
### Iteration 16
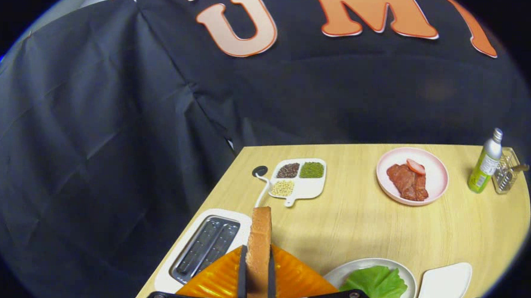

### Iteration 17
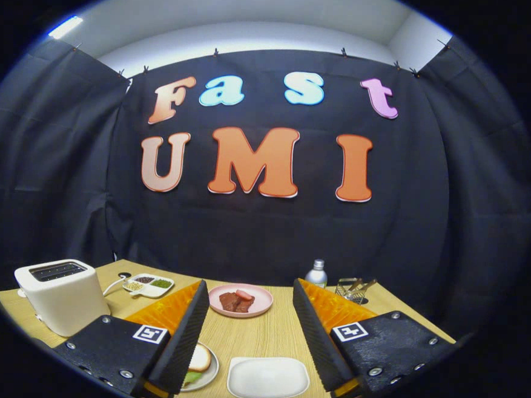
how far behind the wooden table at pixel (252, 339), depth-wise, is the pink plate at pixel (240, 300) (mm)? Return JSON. {"result_mm": 170}
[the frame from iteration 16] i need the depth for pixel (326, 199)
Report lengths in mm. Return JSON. {"result_mm": 462}
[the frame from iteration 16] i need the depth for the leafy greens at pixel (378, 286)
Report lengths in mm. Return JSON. {"result_mm": 205}
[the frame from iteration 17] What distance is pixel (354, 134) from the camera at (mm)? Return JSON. {"result_mm": 771}
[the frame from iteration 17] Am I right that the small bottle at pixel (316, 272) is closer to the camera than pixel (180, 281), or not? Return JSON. {"result": true}
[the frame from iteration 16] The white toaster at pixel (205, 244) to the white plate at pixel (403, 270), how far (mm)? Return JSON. {"result_mm": 349}
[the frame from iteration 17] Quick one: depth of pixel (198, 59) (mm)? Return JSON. {"result_mm": 921}
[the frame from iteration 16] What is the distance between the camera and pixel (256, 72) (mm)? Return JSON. {"result_mm": 739}
